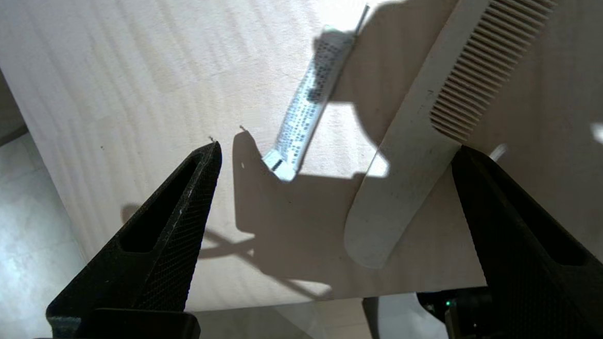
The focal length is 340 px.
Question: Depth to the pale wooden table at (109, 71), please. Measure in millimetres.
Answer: 153 mm

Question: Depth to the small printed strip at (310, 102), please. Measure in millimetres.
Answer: 125 mm

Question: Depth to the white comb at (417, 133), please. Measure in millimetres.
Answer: 119 mm

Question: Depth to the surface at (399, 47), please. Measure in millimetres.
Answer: 112 mm

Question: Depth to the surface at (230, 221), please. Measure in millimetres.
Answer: 158 mm

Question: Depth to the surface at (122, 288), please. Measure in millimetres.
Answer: 70 mm

